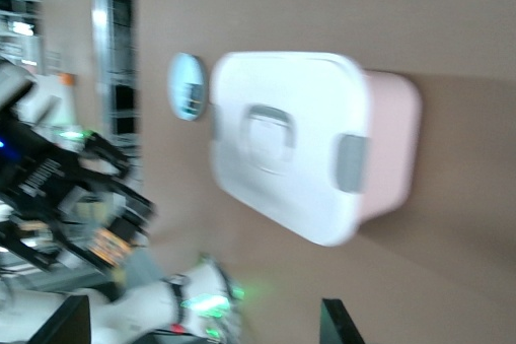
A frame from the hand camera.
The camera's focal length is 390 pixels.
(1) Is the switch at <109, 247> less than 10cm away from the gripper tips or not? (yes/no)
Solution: No.
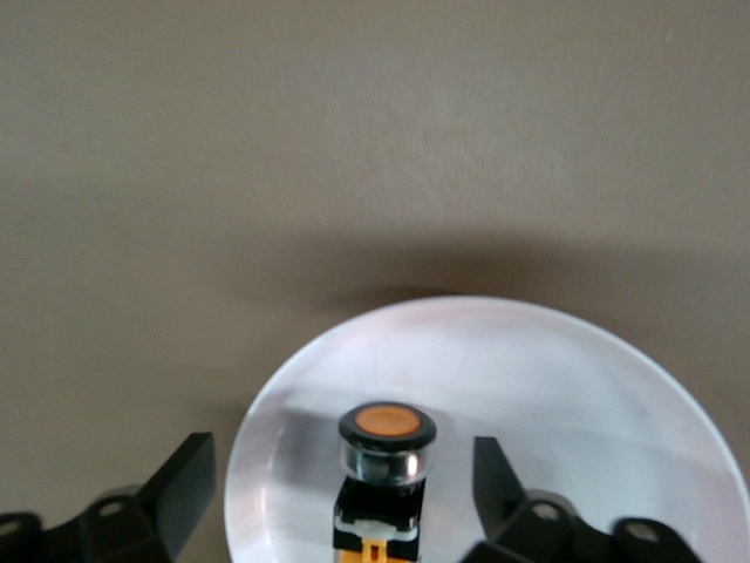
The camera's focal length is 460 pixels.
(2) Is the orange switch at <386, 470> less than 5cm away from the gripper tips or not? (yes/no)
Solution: Yes.
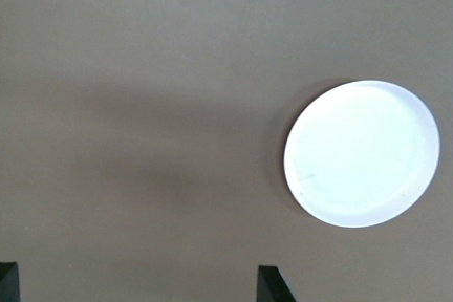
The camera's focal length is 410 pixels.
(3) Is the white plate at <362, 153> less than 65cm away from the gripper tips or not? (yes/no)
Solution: Yes.
